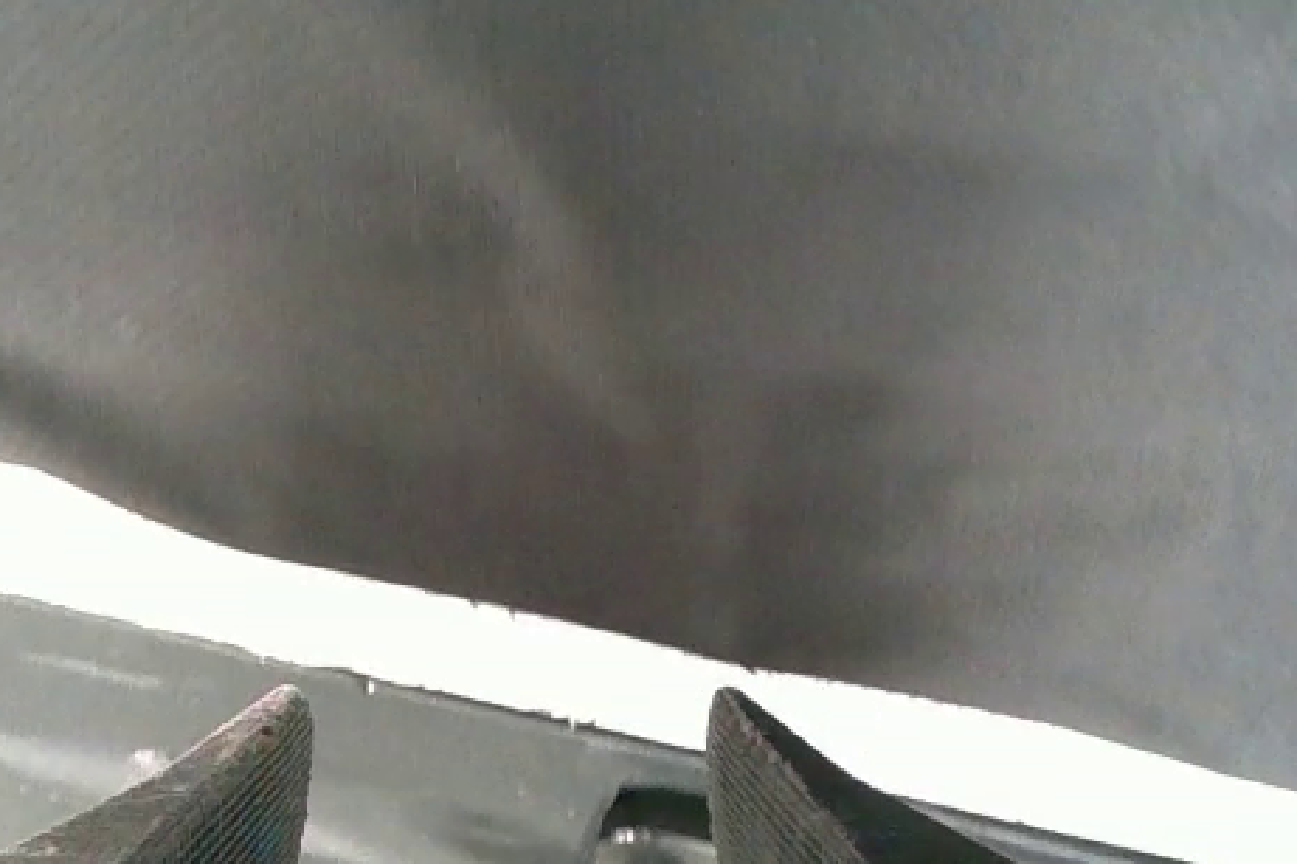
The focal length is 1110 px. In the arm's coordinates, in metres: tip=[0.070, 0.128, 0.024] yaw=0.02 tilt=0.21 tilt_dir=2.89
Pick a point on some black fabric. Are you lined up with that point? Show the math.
Black fabric: at (862, 280)
Spot straight below the gripper: (527, 626)
Gap right in the picture ≈ 0.033 m
Gap up in the picture ≈ 0.061 m
Picture right, in the arm's axes = (cos(yaw), sin(yaw)) = (cos(0.02), sin(0.02)) = (1.000, 0.020)
Picture up, in the arm's axes = (-sin(yaw), cos(yaw)) = (-0.020, 1.000)
Move = gap right × picture right + gap up × picture up = 0.033 × (1.000, 0.020) + 0.061 × (-0.020, 1.000) = (0.032, 0.062) m
Target = tip + move = (0.070, 0.128) + (0.032, 0.062) = (0.102, 0.190) m
Distance to move = √(0.032² + 0.062²) = 0.070 m
Lined up (within 0.02 m)? 0.070 ≥ 0.02, so no
